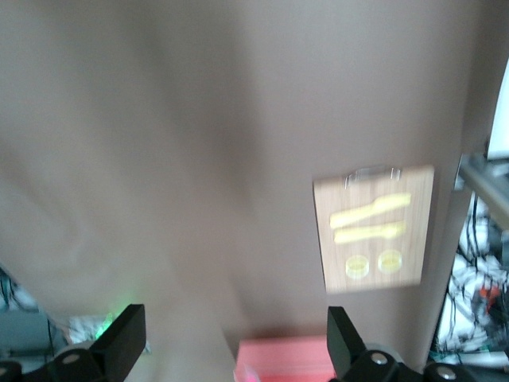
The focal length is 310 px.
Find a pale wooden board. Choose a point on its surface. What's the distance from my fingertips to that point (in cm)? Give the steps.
Where the fingertips would meet: at (237, 311), depth ≈ 16.4 cm
Pale wooden board: at (332, 198), depth ≈ 66.0 cm
Forward = object depth - fingertip depth = 66.0 - 16.4 = 49.6 cm
Right of the fingertips ≈ 17.3 cm
Down from the fingertips ≈ -5.4 cm
Straight-line distance = √(forward² + right² + down²) = √(49.6² + 17.3² + (-5.4)²) = 52.8 cm
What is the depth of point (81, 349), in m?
0.109
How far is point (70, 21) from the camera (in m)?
0.499
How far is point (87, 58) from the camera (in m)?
0.530
